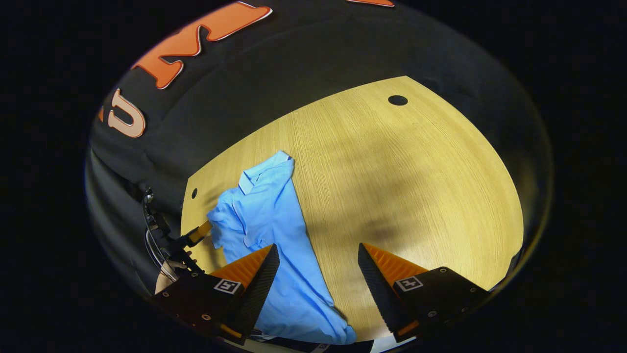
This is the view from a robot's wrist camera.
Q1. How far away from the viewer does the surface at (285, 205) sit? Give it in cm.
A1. Roughly 31.2 cm.

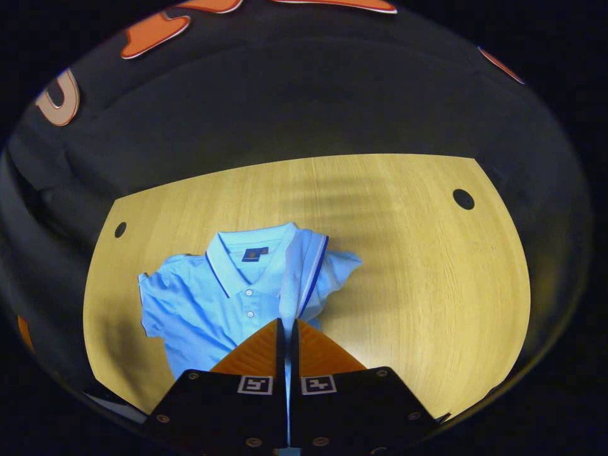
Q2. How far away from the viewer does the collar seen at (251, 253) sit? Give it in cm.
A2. Roughly 30.7 cm.

